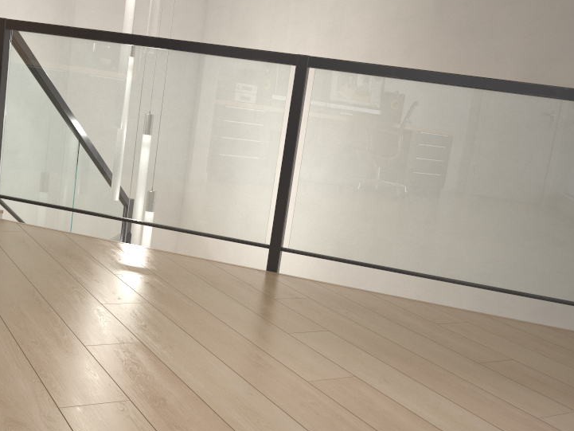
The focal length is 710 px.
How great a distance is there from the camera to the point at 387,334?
261 cm

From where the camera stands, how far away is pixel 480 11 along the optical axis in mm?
3893

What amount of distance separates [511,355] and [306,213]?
112cm

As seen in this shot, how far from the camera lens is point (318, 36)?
510cm

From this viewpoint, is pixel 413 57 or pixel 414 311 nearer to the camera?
pixel 414 311

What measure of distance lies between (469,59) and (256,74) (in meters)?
1.36

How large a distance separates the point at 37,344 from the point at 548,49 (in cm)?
279

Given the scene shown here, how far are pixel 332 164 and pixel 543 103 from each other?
92cm

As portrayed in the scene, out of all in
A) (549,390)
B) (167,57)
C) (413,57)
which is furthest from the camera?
(413,57)

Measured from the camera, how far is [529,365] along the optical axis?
2.51 metres

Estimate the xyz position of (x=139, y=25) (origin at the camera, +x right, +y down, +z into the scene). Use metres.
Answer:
(-1.32, -1.70, 6.27)

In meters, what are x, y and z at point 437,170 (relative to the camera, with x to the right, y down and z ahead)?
(0.66, -0.20, 3.13)

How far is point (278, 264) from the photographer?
3301 mm

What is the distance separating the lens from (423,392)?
6.88 feet

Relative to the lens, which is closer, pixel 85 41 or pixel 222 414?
pixel 222 414

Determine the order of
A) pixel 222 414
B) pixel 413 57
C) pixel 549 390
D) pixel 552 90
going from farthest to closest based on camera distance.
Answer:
pixel 413 57
pixel 552 90
pixel 549 390
pixel 222 414

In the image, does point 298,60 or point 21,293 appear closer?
point 21,293

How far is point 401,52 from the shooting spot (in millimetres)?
4391

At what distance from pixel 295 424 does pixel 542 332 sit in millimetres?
1597

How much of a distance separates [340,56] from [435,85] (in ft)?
6.23

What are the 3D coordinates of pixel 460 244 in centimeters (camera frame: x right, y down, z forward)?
(76, 13, 315)

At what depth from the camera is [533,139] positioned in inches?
120

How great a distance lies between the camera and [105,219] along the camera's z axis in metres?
5.01
